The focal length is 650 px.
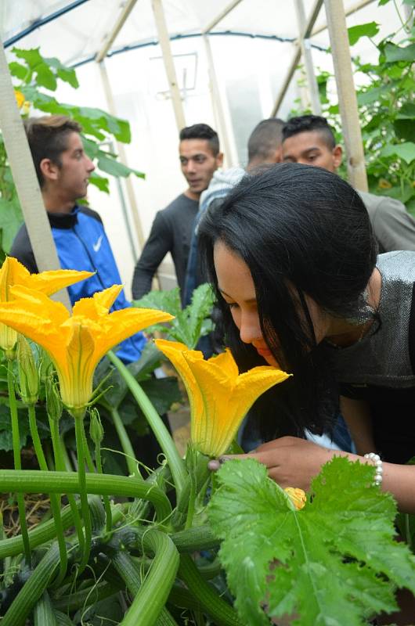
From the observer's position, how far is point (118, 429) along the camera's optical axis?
1.00m

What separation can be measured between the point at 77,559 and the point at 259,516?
0.24 m

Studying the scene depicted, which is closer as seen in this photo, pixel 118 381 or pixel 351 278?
pixel 351 278

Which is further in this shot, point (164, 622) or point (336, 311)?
point (336, 311)

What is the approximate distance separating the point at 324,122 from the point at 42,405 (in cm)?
153

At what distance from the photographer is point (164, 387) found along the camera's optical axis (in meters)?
1.25

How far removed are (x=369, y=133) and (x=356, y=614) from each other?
2.42 meters

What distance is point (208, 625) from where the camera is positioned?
2.43 ft

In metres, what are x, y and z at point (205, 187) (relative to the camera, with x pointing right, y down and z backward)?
(-0.01, -0.54, -2.84)

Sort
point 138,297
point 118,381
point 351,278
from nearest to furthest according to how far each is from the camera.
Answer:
1. point 351,278
2. point 118,381
3. point 138,297

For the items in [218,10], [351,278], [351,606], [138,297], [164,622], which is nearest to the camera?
[351,606]

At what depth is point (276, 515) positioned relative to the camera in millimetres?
565

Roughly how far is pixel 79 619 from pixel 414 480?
39cm

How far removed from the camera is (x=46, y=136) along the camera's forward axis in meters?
2.16

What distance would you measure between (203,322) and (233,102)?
16.4 feet

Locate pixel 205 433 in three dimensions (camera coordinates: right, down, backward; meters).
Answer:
(0.00, 0.13, -0.68)

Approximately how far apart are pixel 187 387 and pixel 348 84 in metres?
1.09

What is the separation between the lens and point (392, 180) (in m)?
2.65

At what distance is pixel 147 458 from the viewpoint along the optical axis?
1309 millimetres

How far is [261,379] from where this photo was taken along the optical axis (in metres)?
0.64

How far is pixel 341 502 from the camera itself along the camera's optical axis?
22.3 inches

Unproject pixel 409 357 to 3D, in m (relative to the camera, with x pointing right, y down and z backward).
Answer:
(0.30, 0.07, -0.98)

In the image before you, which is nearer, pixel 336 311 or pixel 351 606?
pixel 351 606
